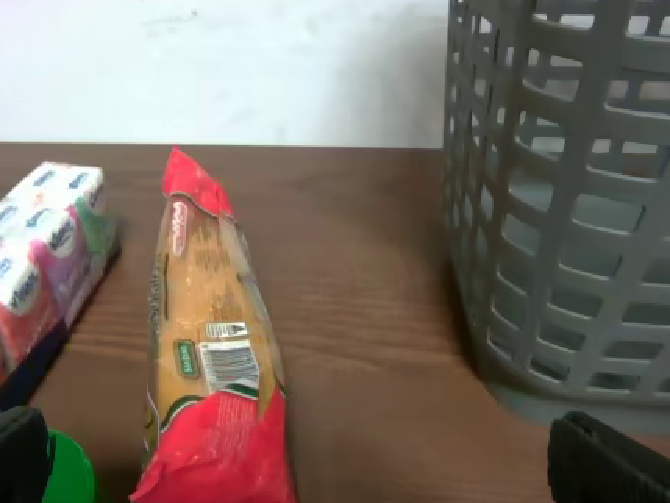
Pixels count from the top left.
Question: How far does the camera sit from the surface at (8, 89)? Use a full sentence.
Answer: The estimated depth of the surface at (8, 89) from the camera is 56.9 centimetres.

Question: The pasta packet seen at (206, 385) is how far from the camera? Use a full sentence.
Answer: Relative to the camera, the pasta packet seen at (206, 385) sits at a depth of 23.3 centimetres.

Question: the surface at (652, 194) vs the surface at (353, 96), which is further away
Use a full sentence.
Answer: Of the two, the surface at (652, 194) and the surface at (353, 96), the farther is the surface at (353, 96).

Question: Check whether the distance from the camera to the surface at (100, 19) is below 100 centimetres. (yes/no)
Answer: yes

